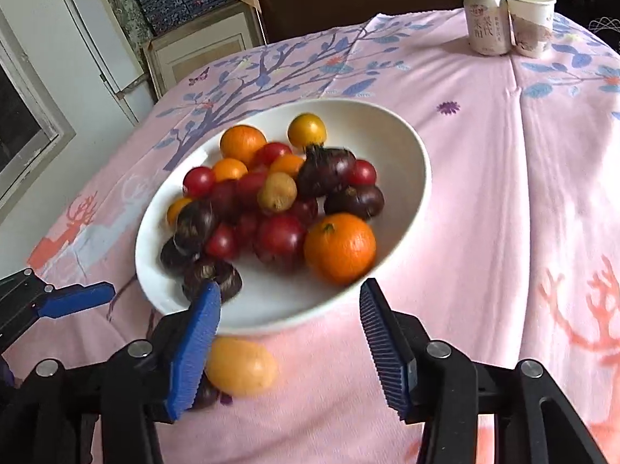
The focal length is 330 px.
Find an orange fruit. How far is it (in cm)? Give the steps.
Pixel: (341, 242)
Edges: (321, 276), (360, 219)
Size in pixels = √((360 − 321)² + (276 − 219)²) = 69 px
True size ≈ 4.1 cm
Distance from the camera = focal length × true size / size in pixels = 330 × 4.1 / 69 = 19.6 cm
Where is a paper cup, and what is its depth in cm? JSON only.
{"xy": [532, 9], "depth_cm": 27.7}
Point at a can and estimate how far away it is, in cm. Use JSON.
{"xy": [487, 17], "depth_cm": 32.8}
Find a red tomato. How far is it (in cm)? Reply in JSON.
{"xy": [197, 184], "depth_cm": 27.8}
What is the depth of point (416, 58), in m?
0.417
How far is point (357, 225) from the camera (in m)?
0.193
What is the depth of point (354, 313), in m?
0.200
